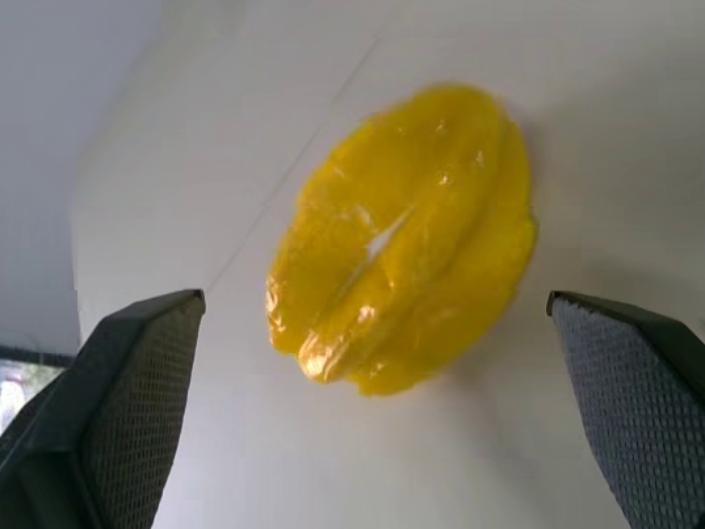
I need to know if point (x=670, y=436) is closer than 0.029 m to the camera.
no

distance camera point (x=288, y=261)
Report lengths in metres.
0.158

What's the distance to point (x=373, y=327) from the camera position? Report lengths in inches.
5.6

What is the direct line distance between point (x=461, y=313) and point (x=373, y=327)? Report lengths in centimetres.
2.6

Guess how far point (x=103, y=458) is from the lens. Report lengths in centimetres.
5.9

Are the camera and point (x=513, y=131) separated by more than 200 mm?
no

